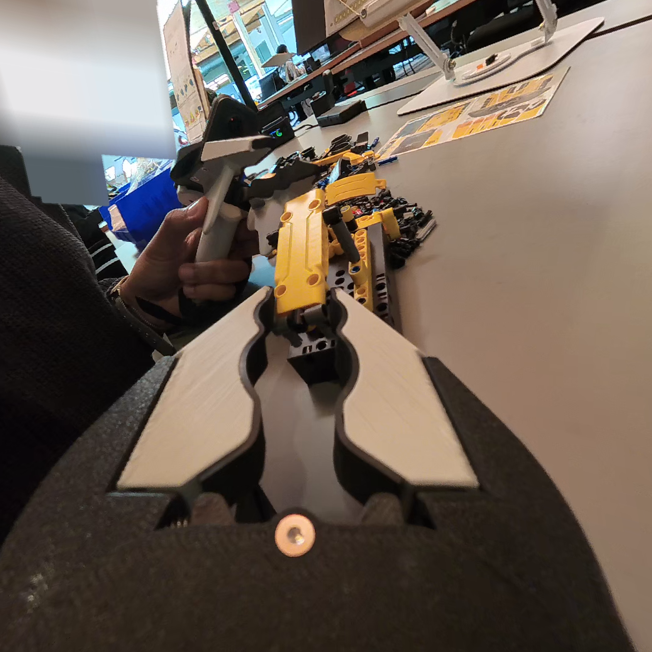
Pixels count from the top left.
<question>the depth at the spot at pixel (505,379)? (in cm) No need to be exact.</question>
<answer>Approximately 14 cm.</answer>
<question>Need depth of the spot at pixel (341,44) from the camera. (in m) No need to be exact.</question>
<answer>I'd say 3.10 m.</answer>
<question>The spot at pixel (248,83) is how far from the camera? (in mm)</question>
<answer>Roughly 4504 mm.</answer>
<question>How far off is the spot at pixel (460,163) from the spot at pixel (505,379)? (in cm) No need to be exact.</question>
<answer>I'd say 25 cm.</answer>
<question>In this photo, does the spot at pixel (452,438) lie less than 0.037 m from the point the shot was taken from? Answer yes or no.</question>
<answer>No</answer>
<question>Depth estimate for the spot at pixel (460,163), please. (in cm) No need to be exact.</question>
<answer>32 cm, roughly.</answer>
